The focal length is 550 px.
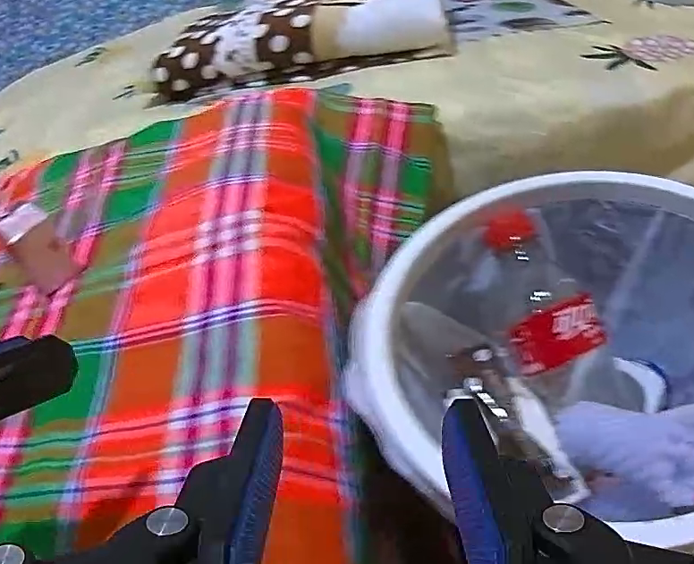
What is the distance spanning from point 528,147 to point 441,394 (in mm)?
401

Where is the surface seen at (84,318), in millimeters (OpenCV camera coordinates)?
(-164, 23, 318)

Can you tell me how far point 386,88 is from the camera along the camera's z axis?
0.684m

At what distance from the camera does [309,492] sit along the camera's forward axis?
0.696ft

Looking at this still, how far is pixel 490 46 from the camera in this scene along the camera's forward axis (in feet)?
2.434

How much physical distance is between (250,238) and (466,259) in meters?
0.131

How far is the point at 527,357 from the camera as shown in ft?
0.942

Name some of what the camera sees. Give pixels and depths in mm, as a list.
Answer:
- plaid blanket (190, 313): 299 mm
- plastic bottle (551, 324): 279 mm
- white trash bin (594, 187): 318 mm
- small pink box (39, 238): 334 mm

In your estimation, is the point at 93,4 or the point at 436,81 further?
the point at 93,4

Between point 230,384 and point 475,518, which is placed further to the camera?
point 230,384

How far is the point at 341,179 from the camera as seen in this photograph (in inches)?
20.60

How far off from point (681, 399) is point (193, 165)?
0.405 m

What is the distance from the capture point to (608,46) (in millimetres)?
675

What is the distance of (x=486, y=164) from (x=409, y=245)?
343mm

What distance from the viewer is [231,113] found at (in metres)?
0.499

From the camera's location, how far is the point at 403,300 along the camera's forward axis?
28.6cm

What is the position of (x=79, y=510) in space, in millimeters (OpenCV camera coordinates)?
(-121, 103, 212)

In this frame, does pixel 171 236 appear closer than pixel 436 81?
Yes
